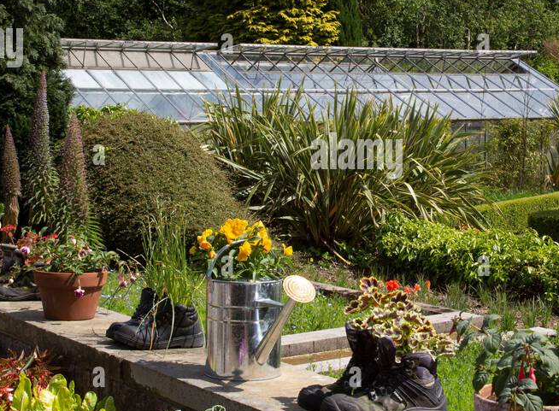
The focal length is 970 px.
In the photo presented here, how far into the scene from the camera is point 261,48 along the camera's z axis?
1827cm

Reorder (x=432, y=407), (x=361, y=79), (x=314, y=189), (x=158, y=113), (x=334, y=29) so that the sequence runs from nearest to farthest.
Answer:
1. (x=432, y=407)
2. (x=314, y=189)
3. (x=158, y=113)
4. (x=361, y=79)
5. (x=334, y=29)

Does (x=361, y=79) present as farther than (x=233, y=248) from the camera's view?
Yes

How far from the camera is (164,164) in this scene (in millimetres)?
8389

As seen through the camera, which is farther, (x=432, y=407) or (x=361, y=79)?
(x=361, y=79)

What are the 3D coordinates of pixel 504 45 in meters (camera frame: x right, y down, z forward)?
(7.61, -5.41, 32.42)

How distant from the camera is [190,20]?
3054cm

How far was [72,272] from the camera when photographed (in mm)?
4884

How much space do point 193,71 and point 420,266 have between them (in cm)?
965

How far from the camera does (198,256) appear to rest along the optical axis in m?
4.65

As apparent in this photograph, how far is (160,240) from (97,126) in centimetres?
443

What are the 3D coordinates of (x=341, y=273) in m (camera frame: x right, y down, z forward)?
(0.57, 0.62, 8.87)

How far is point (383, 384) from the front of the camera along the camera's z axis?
124 inches

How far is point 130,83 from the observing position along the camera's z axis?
16.4 m

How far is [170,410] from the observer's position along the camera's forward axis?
391 centimetres

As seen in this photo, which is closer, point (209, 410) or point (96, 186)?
point (209, 410)

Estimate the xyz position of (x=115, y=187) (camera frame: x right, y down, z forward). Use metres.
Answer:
(-1.36, -0.15, 8.26)

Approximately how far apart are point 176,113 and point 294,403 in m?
12.8

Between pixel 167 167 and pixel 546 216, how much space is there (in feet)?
24.5

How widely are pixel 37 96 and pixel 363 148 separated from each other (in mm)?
3560

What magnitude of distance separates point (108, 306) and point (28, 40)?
490 centimetres

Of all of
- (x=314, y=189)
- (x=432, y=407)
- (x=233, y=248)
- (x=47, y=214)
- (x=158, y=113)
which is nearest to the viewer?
(x=432, y=407)

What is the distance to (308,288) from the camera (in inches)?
135
